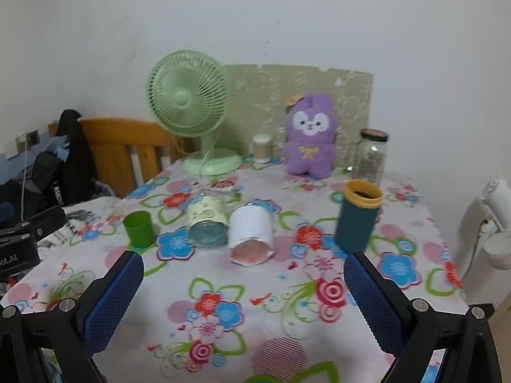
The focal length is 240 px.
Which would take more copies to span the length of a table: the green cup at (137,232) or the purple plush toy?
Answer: the green cup
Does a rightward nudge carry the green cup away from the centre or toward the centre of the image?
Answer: toward the centre
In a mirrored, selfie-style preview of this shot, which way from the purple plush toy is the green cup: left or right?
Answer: right
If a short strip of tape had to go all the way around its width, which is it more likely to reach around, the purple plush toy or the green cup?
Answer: the green cup
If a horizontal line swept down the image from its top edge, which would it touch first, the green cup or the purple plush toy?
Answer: the purple plush toy
